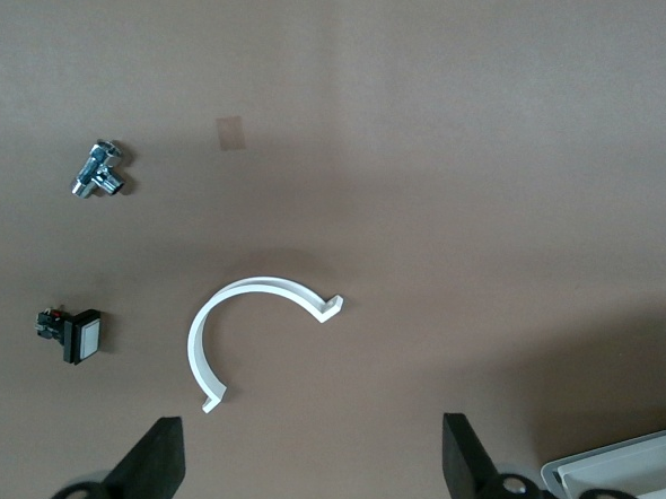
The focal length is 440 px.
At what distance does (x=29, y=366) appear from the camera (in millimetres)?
500

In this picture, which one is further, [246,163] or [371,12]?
[246,163]

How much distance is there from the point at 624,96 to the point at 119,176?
470 millimetres

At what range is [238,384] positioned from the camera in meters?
0.490

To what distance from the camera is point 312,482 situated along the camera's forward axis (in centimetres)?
52.6

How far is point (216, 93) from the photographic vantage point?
40.0 cm

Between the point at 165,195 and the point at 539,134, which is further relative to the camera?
the point at 165,195

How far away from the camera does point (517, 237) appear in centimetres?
42.2

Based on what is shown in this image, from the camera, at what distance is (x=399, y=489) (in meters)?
0.522

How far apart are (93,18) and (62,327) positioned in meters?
0.303

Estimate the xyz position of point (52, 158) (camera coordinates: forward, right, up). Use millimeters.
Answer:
(427, -271, 88)

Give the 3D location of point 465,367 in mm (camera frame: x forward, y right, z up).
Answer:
(467, 144, -128)

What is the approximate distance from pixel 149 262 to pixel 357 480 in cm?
35.1

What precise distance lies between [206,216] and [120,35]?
0.570 ft

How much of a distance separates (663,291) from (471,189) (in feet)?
0.742

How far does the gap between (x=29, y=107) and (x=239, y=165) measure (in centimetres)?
20.2

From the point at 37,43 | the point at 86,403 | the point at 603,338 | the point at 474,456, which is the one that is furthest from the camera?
the point at 86,403

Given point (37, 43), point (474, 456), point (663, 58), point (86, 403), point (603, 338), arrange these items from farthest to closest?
1. point (86, 403)
2. point (603, 338)
3. point (37, 43)
4. point (663, 58)
5. point (474, 456)

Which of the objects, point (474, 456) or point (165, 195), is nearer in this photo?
point (474, 456)

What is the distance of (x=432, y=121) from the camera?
39.5 cm

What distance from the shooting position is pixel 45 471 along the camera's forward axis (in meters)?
0.544

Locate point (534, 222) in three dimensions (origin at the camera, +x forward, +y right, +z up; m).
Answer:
(0.417, 0.195, 0.026)

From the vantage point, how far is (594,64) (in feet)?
1.225
